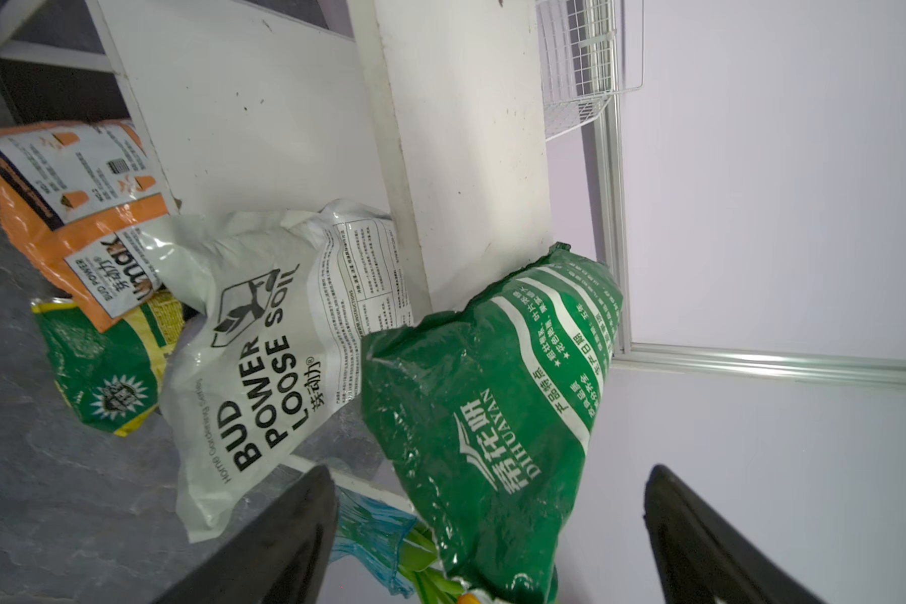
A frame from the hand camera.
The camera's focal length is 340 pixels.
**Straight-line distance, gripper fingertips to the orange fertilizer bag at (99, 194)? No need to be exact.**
352 mm

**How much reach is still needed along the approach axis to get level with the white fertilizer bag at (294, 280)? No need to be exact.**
135 mm

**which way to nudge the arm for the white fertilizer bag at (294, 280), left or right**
left

